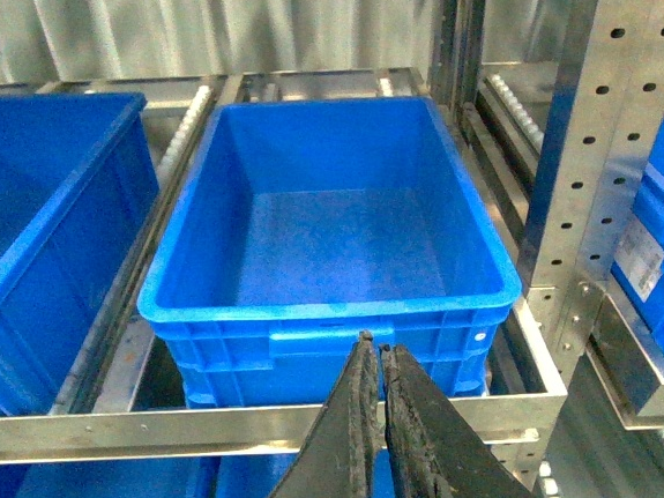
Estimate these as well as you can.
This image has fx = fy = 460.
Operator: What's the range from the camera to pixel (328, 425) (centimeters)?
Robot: 7.3 cm.
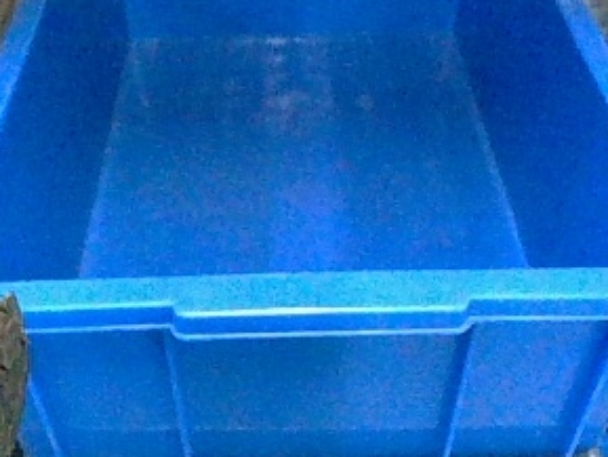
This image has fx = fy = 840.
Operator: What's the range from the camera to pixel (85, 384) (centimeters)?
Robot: 39.2 cm.
